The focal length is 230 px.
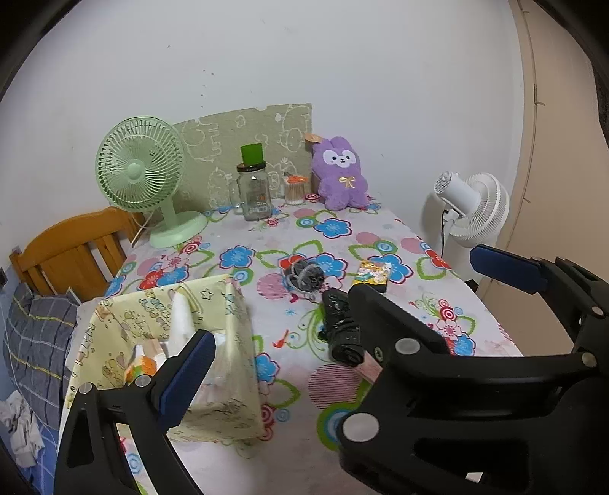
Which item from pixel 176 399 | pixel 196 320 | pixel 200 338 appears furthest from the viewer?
pixel 196 320

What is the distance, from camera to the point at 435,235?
36.52 inches

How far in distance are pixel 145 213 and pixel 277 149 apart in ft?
1.533

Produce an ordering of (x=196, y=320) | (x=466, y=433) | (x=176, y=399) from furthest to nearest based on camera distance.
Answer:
(x=196, y=320) > (x=176, y=399) > (x=466, y=433)

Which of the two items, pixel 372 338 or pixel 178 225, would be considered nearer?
pixel 372 338

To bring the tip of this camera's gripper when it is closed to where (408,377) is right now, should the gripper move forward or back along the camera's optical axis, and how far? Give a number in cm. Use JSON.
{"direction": "back", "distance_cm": 7.8}

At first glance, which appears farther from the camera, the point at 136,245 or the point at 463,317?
the point at 136,245

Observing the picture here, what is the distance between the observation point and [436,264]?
399mm

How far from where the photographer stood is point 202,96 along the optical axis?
465 millimetres

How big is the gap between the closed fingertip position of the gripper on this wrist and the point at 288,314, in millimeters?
202

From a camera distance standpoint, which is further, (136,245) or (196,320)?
(136,245)

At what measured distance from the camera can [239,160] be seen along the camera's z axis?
60.6 cm

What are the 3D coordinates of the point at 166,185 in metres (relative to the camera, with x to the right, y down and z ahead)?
(-0.294, -0.170, 0.406)

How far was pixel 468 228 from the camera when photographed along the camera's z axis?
63.9 cm

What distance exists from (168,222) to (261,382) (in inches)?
19.26

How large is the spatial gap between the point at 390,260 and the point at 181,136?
2.054ft

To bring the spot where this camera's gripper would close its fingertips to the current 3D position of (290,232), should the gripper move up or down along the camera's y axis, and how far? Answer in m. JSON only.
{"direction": "up", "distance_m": 0.108}

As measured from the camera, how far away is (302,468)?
0.535 feet

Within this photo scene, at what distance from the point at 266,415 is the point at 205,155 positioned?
2.110 feet

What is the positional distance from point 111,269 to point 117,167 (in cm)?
51.9

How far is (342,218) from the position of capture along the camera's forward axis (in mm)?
556

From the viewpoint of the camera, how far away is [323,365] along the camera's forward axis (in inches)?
10.27

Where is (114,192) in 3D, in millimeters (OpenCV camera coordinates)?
(-411, -158, 356)

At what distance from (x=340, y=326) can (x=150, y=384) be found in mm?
235

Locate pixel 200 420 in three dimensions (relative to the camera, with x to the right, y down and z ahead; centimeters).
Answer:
(-8.1, 11.7, 13.6)

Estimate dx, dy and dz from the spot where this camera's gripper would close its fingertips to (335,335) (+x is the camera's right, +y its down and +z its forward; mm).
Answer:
(34, 46, 134)

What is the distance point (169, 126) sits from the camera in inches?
13.47
